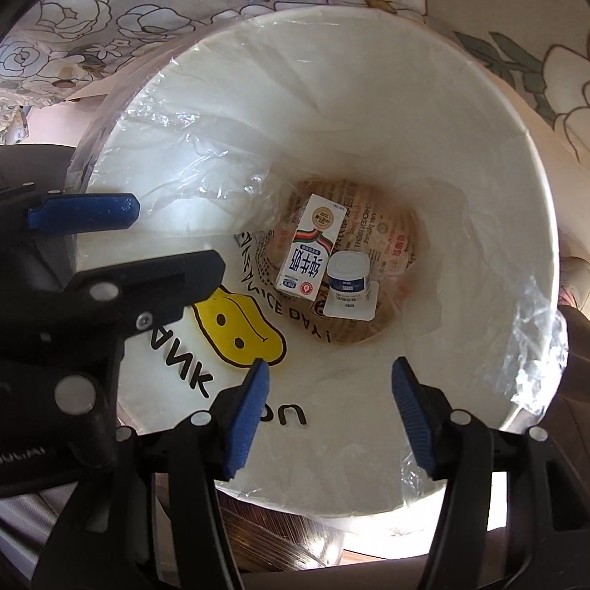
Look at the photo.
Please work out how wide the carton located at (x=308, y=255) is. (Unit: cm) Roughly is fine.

5 cm.

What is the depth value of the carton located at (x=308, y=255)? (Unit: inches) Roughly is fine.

13 in.

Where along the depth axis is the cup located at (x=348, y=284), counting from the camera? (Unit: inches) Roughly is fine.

13 in.

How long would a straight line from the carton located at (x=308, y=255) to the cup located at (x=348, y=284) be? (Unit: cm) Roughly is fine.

6 cm.

